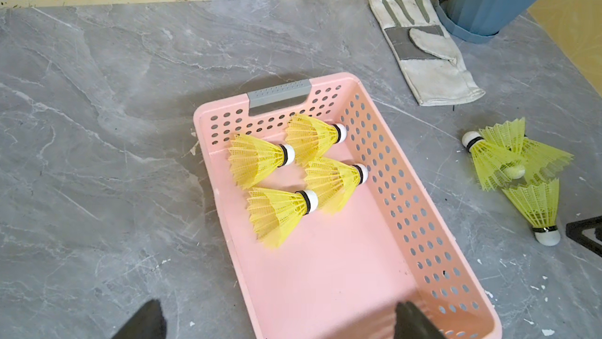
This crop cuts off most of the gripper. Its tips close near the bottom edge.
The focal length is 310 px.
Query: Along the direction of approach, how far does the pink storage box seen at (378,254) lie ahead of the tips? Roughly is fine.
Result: ~22 cm
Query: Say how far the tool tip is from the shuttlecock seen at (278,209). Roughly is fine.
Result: ~23 cm
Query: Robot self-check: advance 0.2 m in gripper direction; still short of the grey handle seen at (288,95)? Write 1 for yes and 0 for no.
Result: 1
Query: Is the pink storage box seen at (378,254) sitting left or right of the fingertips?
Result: right
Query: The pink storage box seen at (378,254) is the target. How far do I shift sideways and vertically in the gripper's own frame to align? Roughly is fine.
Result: right by 13 cm and down by 20 cm
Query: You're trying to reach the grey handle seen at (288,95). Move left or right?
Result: right
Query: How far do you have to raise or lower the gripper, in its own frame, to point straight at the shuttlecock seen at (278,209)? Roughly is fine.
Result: down by 12 cm
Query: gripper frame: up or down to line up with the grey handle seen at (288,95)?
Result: down
